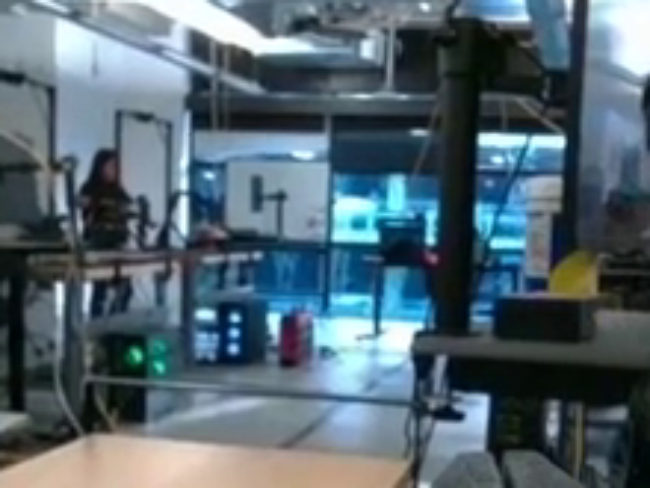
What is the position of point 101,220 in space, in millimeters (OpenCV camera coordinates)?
(-1082, -103, 4852)

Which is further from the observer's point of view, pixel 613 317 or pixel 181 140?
pixel 181 140

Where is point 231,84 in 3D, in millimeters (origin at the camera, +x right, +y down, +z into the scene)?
(-514, -891, 5631)

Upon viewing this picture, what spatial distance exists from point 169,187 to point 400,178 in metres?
1.312

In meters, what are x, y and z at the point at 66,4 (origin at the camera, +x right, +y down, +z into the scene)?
(-1.376, -1.272, 5.455)

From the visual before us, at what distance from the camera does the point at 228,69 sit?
5725mm

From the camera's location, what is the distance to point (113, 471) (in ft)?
1.608

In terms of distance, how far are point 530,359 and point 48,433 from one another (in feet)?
11.268

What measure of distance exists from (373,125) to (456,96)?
14.162ft

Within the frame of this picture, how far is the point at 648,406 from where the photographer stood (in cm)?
72.6

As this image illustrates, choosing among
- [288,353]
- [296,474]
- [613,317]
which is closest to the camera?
[296,474]

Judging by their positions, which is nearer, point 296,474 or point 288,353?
point 296,474

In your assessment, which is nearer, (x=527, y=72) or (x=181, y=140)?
(x=527, y=72)

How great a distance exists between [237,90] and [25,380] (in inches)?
83.02

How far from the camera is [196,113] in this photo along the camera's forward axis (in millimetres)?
5777

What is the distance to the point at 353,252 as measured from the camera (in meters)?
5.350

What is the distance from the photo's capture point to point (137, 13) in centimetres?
559.1

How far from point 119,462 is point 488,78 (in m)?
0.872

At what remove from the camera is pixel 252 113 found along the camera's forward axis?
568.5cm

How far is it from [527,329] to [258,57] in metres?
4.747

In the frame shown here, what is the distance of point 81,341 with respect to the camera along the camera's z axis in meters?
4.357

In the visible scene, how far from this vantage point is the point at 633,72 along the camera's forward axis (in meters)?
1.258

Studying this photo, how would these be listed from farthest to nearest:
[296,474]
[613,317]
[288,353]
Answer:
[288,353], [613,317], [296,474]
